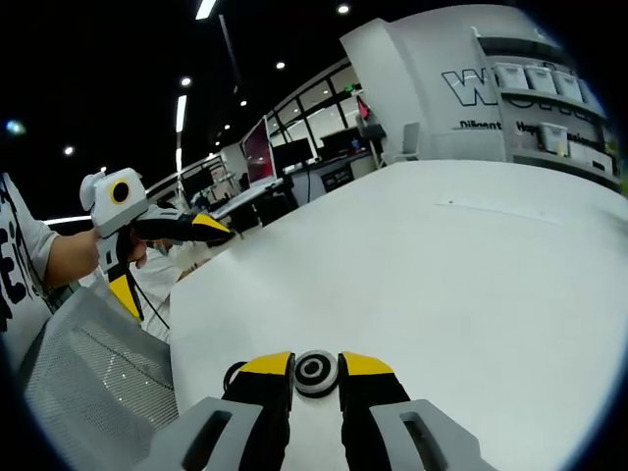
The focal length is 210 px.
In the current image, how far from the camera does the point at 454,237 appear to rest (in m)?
0.271

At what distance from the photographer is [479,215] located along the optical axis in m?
0.297

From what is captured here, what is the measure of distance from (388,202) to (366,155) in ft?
6.991

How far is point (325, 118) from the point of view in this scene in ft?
11.832

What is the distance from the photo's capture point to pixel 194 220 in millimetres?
211

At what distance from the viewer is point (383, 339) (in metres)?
0.177

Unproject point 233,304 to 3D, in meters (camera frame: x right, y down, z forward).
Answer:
(-0.136, 0.088, 0.311)

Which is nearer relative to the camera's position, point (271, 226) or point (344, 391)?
point (344, 391)

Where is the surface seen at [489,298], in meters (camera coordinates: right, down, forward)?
(0.182, 0.051, 0.158)

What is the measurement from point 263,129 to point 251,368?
734 mm

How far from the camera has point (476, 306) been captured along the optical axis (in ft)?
0.522

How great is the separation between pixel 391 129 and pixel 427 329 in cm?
253.2

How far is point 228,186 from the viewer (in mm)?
4298

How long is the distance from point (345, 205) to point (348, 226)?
0.157m

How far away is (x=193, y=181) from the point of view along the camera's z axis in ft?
10.009

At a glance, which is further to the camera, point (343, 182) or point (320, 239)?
point (343, 182)

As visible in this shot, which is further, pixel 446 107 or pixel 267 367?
pixel 446 107
